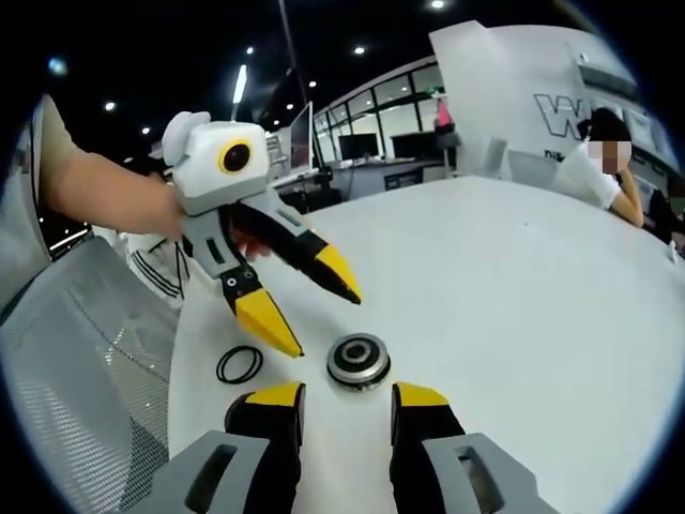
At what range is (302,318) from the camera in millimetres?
222

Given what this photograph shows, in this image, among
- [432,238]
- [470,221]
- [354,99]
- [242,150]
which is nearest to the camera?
[242,150]

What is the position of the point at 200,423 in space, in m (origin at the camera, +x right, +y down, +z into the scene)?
(-0.112, 0.118, 0.119)

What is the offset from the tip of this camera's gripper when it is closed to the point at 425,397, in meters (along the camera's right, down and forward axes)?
(0.030, -0.008, -0.044)

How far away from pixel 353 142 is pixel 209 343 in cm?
265.4

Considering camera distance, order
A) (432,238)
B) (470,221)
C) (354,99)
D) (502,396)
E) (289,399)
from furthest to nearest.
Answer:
(354,99)
(470,221)
(432,238)
(502,396)
(289,399)

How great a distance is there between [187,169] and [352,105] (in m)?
4.712

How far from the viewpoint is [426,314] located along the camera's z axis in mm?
196

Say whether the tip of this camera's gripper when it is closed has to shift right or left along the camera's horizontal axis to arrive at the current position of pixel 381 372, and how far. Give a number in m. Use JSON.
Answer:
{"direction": "right", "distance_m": 0.020}

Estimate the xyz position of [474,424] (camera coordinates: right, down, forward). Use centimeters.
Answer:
(7.9, 9.3, 9.8)

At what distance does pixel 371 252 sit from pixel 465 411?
25.2 centimetres

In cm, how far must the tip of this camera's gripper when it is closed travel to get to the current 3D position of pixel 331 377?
2.5

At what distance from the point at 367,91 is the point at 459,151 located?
2484 mm

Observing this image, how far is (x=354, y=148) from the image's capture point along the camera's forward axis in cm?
236.0

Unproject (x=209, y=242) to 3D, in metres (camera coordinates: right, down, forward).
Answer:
(-0.098, -0.021, 0.142)

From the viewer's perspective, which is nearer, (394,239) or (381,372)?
(381,372)

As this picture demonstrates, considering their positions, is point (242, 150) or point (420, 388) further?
point (242, 150)

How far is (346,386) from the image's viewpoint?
13.7 cm

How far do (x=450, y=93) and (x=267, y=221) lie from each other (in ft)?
8.527

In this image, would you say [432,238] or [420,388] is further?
[432,238]

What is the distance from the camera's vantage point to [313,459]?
0.099 m

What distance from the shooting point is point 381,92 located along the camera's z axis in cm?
294.2

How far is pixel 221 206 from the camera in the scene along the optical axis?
16.0cm

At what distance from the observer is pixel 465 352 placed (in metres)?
0.149

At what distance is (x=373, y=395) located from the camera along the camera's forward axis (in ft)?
0.445

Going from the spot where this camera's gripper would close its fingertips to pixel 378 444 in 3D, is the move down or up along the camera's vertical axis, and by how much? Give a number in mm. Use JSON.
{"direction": "down", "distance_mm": 40}

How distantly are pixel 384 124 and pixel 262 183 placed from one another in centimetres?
403.9
